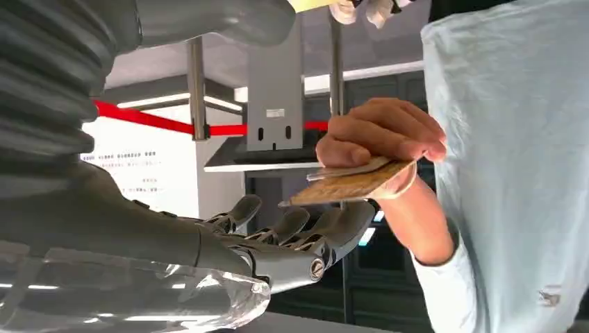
Distance of the spot at (368, 311) from the lens? Measure in m. Answer in a sentence. The picture puts the spot at (368, 311) at a depth of 3.69 m.
Distance of the spot at (139, 164) from the lens? Measure in m. Answer in a sentence. The picture puts the spot at (139, 164) at a depth of 3.21 m.
Distance of the spot at (144, 164) from the lens? Measure in m. Answer in a sentence. The picture puts the spot at (144, 164) at a depth of 3.20 m.
Distance of the spot at (161, 195) from the lens? Measure in m. Answer in a sentence. The picture puts the spot at (161, 195) at a depth of 3.14 m.
Distance of the spot at (379, 282) from the lens? Measure in m. Answer in a sentence. The picture puts the spot at (379, 282) at a depth of 3.69 m.
Distance of the spot at (301, 140) from the lens? Measure in m. Answer in a sentence. The picture puts the spot at (301, 140) at a depth of 1.09 m.
Are the camera and the spot at (364, 258) more than 2 m apart? (yes/no) Yes
